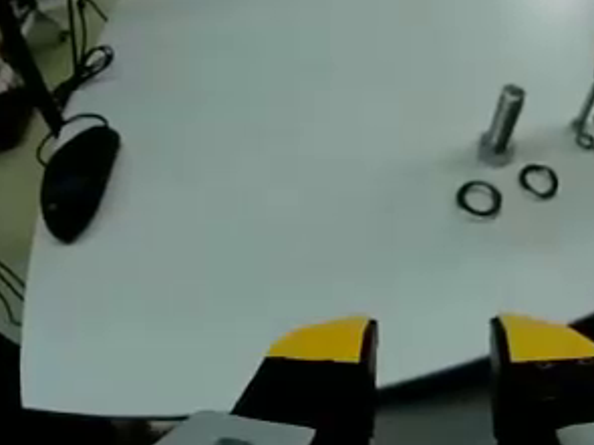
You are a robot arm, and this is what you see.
how far away is the spot at pixel (x=240, y=135) from the camera in this shot
Tell me briefly.
Maybe 376mm.
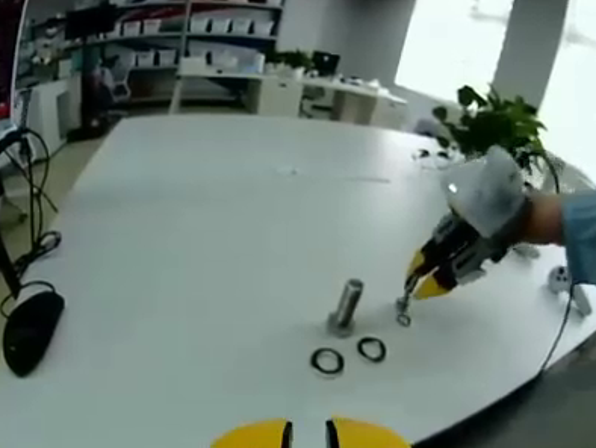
how far away is the spot at pixel (x=251, y=258) from the camera in this shot
Tell me briefly.
Maybe 449mm.
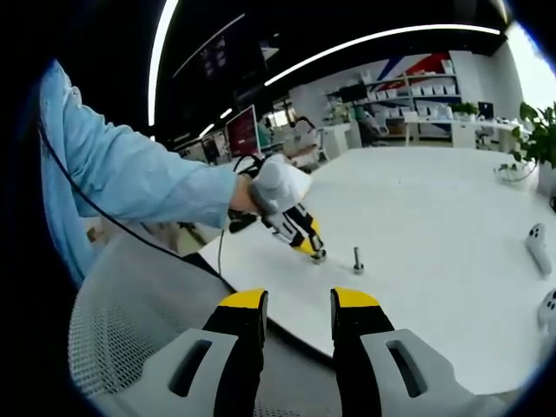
how far away is the spot at pixel (x=354, y=145) from the camera in this shot
Tell me briefly.
Maybe 4207mm.
